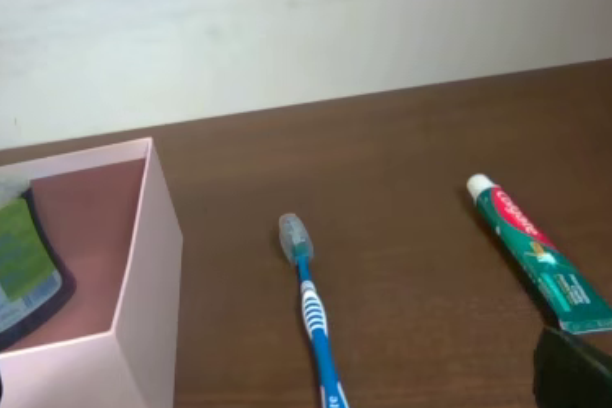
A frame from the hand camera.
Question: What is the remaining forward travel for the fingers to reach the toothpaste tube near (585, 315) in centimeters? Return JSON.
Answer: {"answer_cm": 15.2}

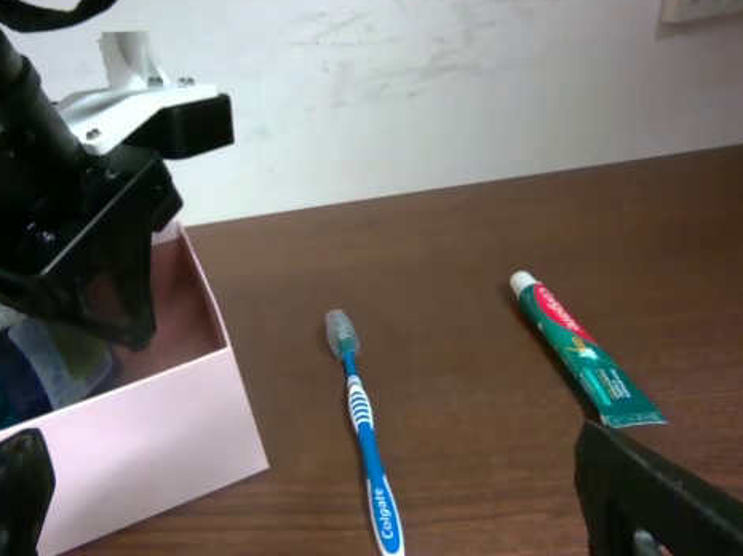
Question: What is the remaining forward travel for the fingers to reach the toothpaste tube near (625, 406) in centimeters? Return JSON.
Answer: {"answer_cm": 15.5}

